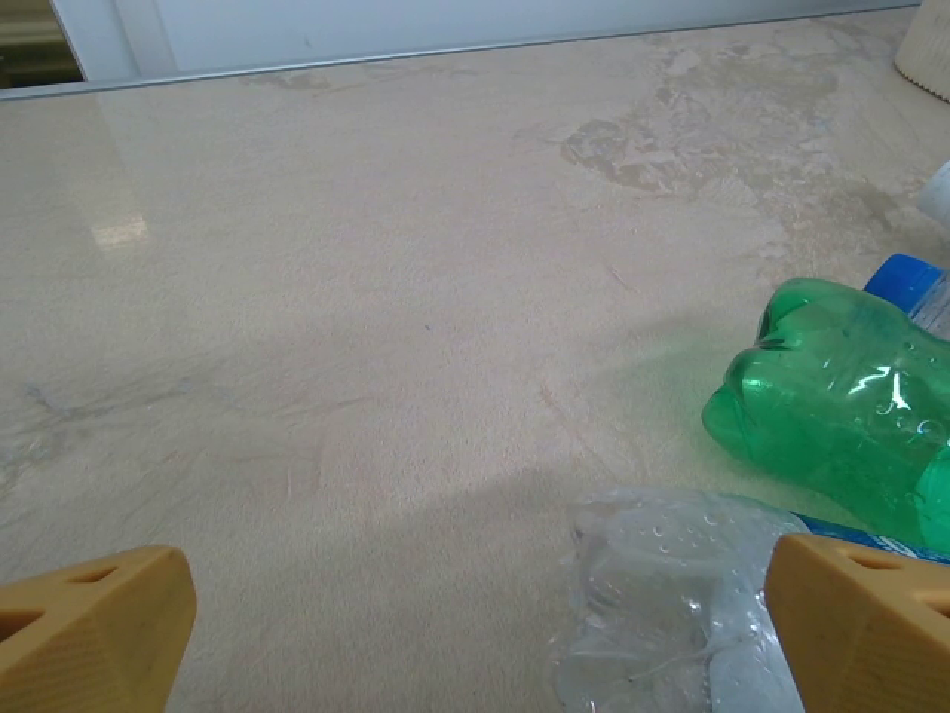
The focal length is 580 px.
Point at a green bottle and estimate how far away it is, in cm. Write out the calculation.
Pixel: (831, 403)
Edges: (820, 492), (914, 324)
Size in the image = √((914 - 820)² + (492 - 324)²) = 193 px
Physical size ≈ 5.5 cm
Distance from the camera = focal length × physical size / size in the image = 580 × 5.5 / 193 = 16.5 cm
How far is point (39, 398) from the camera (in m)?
0.196
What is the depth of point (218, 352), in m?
0.213
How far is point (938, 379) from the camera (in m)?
0.150
